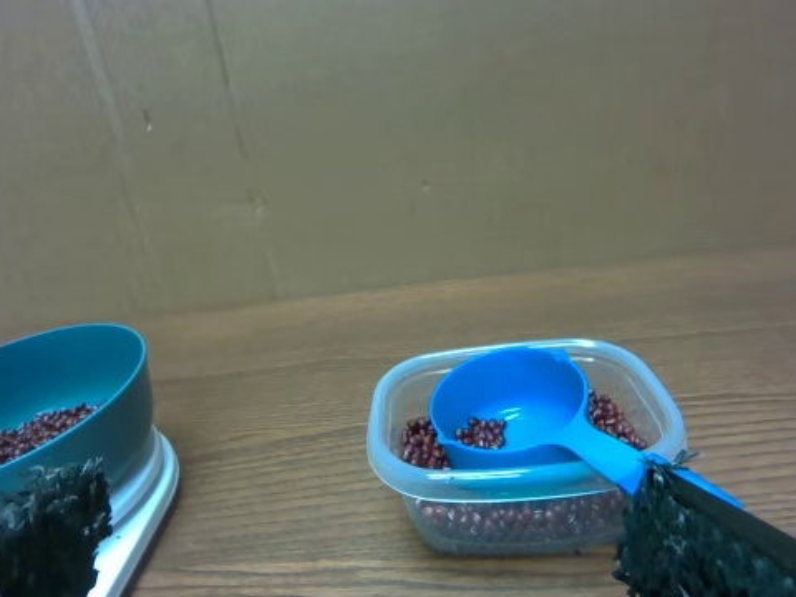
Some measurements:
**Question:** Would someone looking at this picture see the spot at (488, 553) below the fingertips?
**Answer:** Yes.

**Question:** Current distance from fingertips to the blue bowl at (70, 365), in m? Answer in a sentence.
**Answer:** The separation between the fingertips and the blue bowl at (70, 365) measures 0.384 meters.

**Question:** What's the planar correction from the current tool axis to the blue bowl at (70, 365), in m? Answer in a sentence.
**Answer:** It's 0.230 meters to the left and 0.144 meters down in the gripper's frame.

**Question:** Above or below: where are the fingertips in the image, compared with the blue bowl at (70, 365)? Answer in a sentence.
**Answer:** The fingertips appear below the blue bowl at (70, 365) in the image.

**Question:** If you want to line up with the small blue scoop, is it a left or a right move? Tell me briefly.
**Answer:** The small blue scoop lies to the gripper's right.

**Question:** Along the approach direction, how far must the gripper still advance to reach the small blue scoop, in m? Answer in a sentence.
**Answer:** In the gripper's forward direction, the gap from the tips to the small blue scoop measures 0.212 meters.

